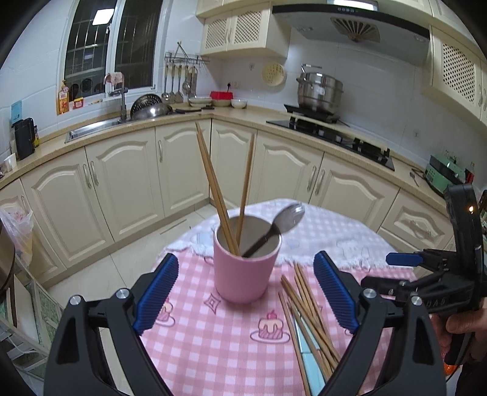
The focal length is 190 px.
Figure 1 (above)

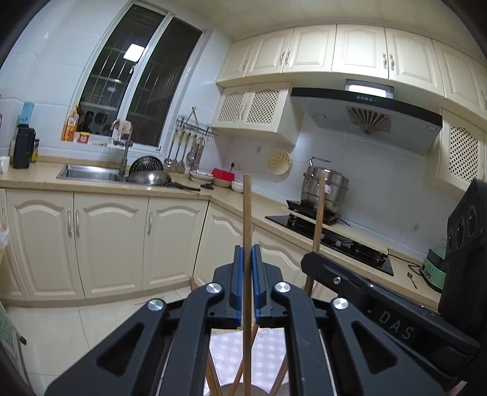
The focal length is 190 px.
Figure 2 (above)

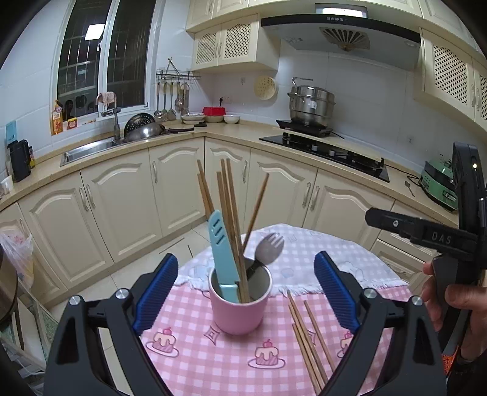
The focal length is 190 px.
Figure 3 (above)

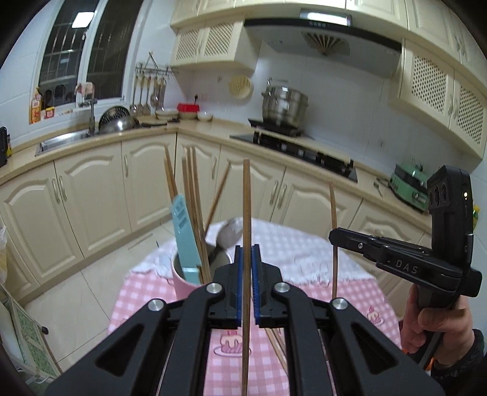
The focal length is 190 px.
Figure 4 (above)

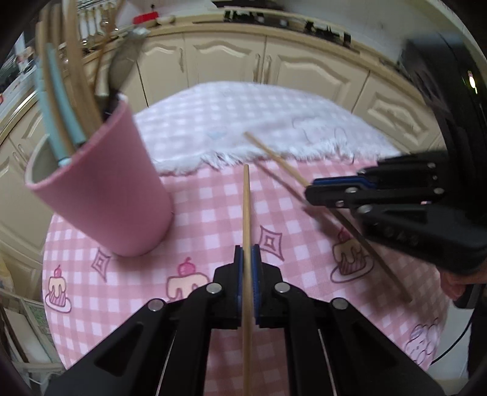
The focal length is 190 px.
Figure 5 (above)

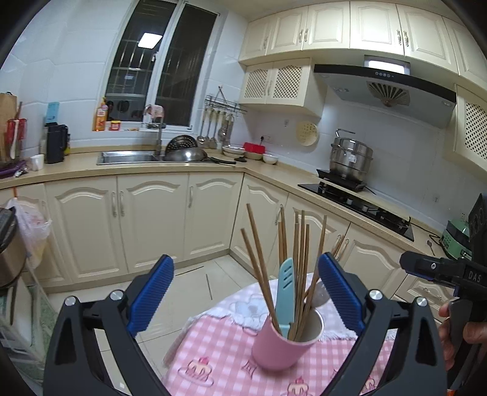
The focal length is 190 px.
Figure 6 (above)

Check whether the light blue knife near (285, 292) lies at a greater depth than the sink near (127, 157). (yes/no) no
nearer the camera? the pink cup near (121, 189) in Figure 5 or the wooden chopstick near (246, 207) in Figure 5 the pink cup
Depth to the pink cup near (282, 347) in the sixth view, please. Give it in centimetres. approximately 18.4 centimeters
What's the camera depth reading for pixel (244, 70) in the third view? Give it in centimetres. approximately 136.4 centimeters
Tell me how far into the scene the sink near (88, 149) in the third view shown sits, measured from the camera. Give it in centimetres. approximately 85.0 centimeters
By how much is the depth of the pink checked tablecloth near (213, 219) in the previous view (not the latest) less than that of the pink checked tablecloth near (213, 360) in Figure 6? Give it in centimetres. 5.5 centimeters
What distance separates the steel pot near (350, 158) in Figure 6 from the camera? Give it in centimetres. approximately 95.5 centimeters
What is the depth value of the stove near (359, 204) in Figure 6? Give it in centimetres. approximately 87.2 centimeters
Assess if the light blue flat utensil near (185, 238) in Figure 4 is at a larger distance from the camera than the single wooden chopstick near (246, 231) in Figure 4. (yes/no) yes
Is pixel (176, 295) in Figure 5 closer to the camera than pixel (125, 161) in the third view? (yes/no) yes
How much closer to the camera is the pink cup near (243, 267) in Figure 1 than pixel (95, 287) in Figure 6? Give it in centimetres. 65.7 centimeters
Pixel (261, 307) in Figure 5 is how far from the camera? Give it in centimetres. approximately 7.2 centimeters
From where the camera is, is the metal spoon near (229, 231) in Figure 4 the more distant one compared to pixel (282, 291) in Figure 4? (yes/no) yes
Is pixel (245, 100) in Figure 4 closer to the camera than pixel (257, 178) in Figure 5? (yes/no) no
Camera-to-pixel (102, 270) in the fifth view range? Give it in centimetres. approximately 12.6 centimeters
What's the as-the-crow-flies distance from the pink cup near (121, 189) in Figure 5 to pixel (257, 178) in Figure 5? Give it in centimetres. approximately 13.0 centimeters
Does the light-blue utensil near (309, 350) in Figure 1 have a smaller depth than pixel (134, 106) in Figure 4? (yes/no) yes
